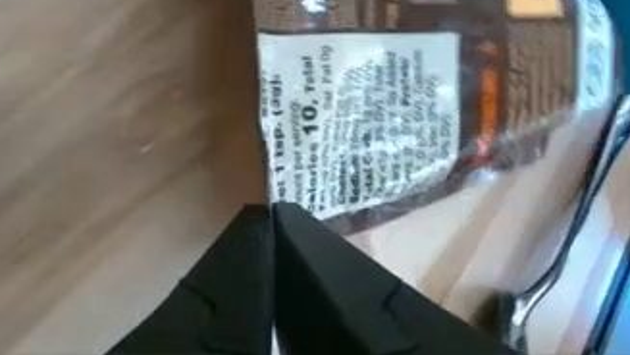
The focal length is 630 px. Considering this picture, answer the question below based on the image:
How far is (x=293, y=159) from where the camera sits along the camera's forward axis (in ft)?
0.404

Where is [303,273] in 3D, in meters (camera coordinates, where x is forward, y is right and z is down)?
(0.082, -0.002, 0.012)

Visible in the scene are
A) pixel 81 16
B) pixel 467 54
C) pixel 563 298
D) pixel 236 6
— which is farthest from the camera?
pixel 563 298

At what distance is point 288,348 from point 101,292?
3.4 cm

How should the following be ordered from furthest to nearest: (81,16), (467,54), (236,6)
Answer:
(467,54) → (236,6) → (81,16)

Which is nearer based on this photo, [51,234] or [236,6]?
[51,234]

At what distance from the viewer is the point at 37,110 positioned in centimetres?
9.0

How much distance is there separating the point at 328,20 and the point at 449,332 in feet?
0.242

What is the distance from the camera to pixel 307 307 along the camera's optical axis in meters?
0.081

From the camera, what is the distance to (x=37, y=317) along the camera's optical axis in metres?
0.094

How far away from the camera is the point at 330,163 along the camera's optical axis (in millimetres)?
129

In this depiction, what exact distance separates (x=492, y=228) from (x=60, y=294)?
144 mm

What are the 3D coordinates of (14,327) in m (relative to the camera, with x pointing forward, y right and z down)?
(0.092, -0.046, 0.023)

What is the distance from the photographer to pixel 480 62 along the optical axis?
147mm

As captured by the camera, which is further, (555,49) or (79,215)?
(555,49)

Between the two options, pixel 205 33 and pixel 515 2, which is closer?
pixel 205 33

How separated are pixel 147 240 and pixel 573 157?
0.613 ft

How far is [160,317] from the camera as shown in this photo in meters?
0.066

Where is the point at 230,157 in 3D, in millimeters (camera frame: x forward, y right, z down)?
(121, -17, -4)

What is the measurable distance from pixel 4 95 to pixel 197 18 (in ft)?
0.128

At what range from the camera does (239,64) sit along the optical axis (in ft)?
0.394

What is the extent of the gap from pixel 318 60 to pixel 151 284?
0.175ft

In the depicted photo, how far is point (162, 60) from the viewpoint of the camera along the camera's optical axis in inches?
4.19
